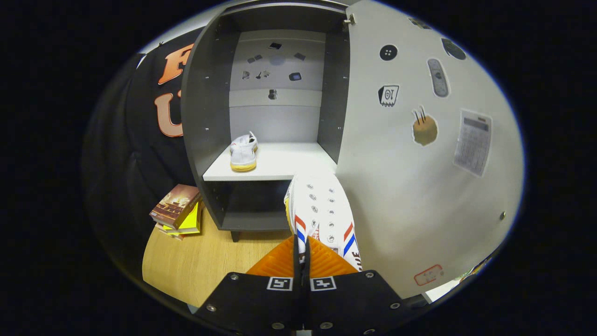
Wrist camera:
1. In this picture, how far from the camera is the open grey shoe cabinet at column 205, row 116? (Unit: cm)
It's about 28.7 centimetres away.
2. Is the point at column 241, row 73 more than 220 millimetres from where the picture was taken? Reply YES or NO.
YES.
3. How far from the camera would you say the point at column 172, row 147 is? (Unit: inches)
Roughly 20.2 inches from the viewpoint.
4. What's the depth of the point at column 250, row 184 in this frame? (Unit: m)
Approximately 0.583 metres.
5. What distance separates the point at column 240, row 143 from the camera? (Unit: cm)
Maybe 39.6 centimetres.
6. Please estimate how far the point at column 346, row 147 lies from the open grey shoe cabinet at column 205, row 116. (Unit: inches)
It comes to 13.2 inches.
